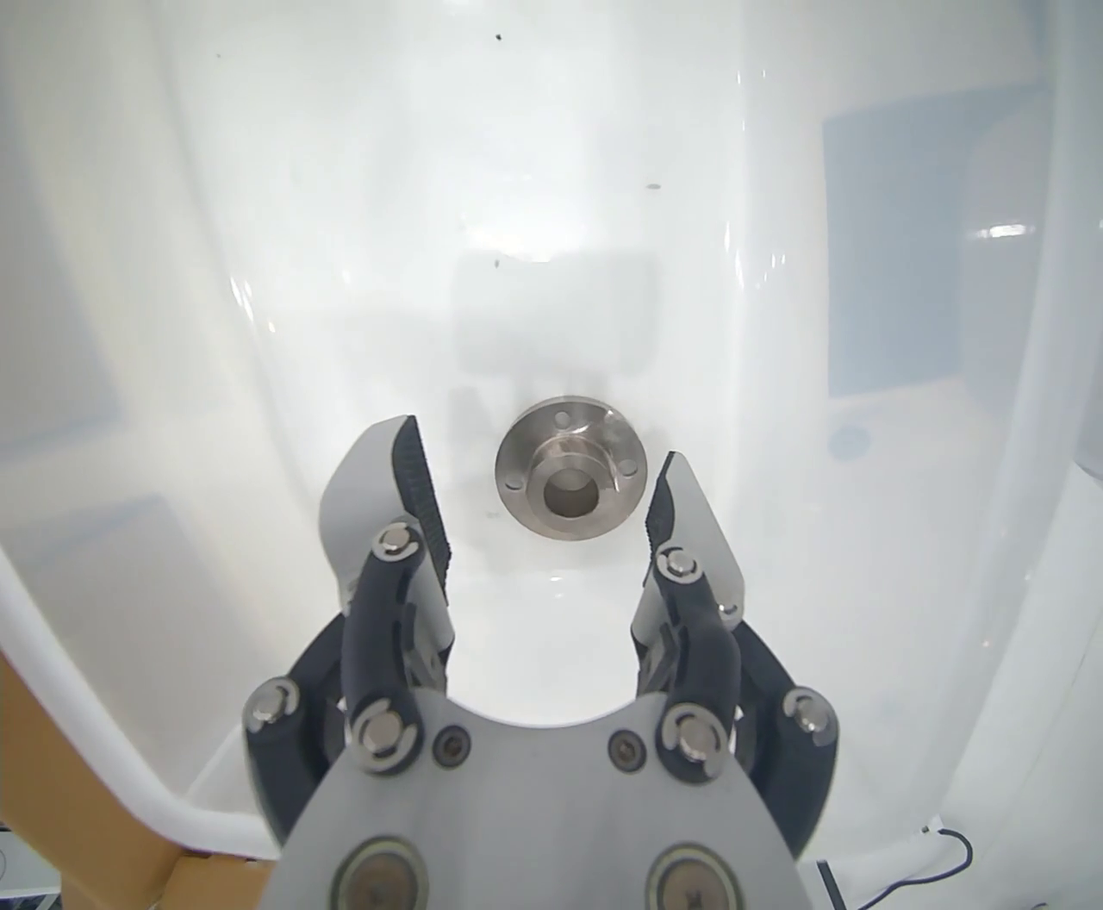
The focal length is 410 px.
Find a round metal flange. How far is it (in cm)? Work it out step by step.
Pixel: (572, 463)
Edge pixels: (495, 468), (646, 468)
Size in pixels = 646 - 495 = 151 px
Real size ≈ 5.4 cm
Distance from the camera = focal length * real size / size in pixels = 410 * 5.4 / 151 = 14.7 cm
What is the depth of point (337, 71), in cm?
11.8
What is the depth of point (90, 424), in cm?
16.6
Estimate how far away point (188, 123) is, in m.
0.125
